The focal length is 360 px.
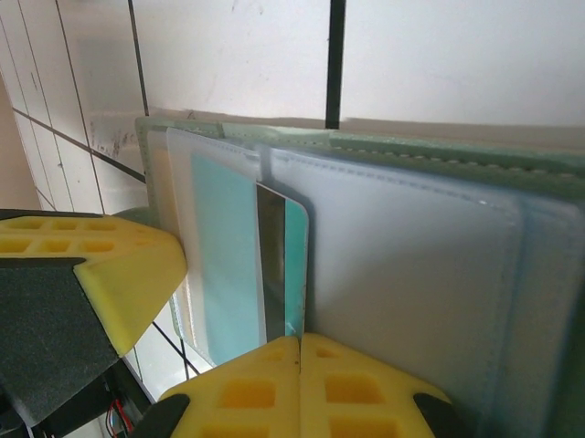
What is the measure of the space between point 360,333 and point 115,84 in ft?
0.51

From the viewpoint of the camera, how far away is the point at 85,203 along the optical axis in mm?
278

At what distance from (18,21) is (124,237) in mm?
259

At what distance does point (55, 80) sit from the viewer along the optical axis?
0.24 metres

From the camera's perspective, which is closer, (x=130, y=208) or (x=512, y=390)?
(x=512, y=390)

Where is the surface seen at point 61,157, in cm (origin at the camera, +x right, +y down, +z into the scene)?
(-19.1, -5.4, 29.6)

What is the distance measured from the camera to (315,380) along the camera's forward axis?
0.07 metres

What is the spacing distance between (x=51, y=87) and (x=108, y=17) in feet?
0.47

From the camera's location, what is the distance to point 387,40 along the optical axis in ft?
0.21

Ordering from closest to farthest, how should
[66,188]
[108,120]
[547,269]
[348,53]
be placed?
[547,269] → [348,53] → [108,120] → [66,188]

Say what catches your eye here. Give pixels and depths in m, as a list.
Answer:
- teal card (224, 255): 0.115 m

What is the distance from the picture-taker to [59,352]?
10.9 cm

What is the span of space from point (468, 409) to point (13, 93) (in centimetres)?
50.2

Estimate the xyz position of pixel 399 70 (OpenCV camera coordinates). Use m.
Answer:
(0.019, -0.027, 0.062)

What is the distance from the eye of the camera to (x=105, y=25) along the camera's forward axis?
152 mm

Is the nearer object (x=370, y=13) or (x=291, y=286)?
(x=370, y=13)

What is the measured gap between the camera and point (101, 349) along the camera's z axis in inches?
4.50

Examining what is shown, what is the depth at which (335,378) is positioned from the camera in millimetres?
70
